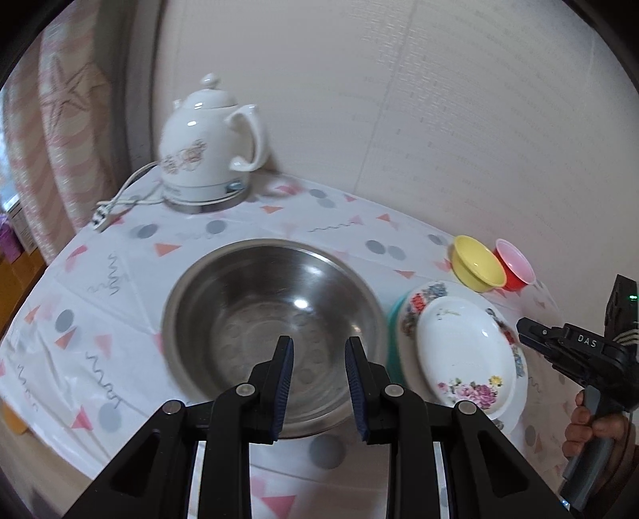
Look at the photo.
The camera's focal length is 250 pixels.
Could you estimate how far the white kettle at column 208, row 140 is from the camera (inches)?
10.0 inches
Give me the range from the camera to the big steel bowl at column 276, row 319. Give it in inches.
9.3 inches
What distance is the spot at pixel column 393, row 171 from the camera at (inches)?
16.2 inches
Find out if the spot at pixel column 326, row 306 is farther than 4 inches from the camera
yep
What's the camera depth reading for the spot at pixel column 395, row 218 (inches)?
16.8 inches
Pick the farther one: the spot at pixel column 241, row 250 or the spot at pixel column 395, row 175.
the spot at pixel column 395, row 175
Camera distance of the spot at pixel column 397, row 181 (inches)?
16.7 inches
